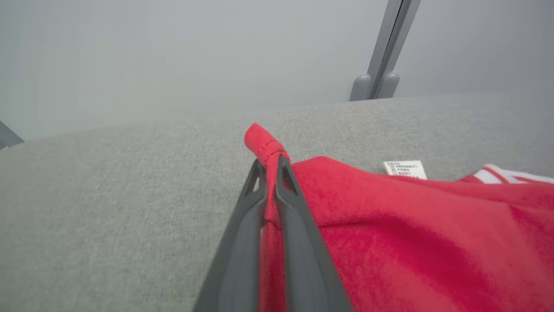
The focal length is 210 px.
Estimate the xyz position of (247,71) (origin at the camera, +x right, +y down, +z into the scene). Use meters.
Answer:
(-0.064, -0.176, 0.475)

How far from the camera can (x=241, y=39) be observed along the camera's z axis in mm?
421

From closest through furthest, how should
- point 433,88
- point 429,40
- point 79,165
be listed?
1. point 79,165
2. point 429,40
3. point 433,88

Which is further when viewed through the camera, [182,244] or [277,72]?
[277,72]

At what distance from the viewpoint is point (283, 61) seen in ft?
1.525

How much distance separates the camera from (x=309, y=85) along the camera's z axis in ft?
1.688

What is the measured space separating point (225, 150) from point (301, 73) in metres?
0.361

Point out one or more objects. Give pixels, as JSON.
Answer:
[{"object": "garment", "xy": [390, 225]}]

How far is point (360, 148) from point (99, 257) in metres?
0.201

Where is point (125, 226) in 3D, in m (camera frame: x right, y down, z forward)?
(-0.102, 0.052, 0.141)

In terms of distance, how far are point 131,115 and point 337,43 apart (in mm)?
530

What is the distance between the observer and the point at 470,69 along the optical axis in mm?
502

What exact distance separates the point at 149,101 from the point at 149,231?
47.5 centimetres

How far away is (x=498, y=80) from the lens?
528 mm

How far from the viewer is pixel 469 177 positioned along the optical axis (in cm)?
14.8

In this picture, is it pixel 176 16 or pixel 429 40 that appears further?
pixel 429 40

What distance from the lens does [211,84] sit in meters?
0.493

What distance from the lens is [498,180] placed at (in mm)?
140
